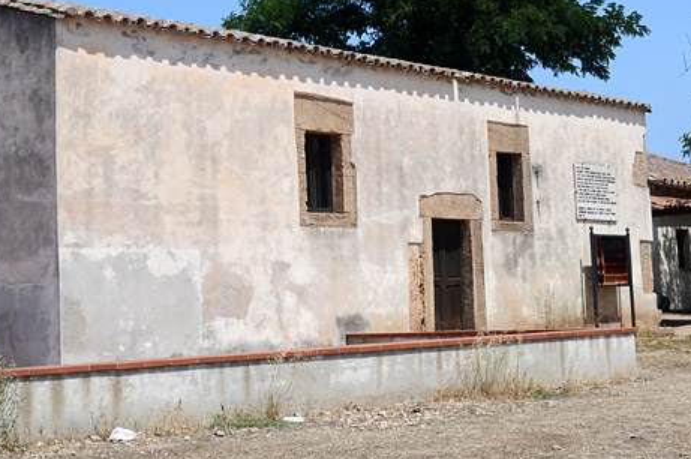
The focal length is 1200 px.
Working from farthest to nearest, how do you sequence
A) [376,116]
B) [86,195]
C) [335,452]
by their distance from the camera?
[376,116] > [86,195] > [335,452]

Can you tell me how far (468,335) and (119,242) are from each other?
13.9 ft

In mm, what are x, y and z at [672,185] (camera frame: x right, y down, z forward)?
(6121, -846, 22971)

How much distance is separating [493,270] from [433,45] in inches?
503

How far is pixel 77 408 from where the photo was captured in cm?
969

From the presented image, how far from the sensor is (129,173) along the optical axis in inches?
522

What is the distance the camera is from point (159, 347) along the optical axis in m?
13.4

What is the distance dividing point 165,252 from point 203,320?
0.95 metres

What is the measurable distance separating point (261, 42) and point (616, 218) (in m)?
8.60

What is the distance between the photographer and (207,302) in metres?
13.9

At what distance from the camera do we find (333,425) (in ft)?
35.1

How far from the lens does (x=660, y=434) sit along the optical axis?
32.4 feet

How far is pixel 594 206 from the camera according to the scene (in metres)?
20.4

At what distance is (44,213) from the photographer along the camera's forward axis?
499 inches

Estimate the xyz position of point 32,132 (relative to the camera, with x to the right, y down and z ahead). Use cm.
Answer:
(-344, -106, 1291)

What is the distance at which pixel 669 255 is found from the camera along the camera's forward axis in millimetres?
29398

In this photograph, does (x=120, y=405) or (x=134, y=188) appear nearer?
(x=120, y=405)

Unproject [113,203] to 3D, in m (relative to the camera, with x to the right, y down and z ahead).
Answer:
(-2.56, -0.28, 13.06)

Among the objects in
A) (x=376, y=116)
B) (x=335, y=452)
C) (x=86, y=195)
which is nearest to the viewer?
(x=335, y=452)

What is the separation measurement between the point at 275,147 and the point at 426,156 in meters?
3.04

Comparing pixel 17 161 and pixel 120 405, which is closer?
pixel 120 405

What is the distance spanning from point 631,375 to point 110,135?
679 centimetres

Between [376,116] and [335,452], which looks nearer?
[335,452]
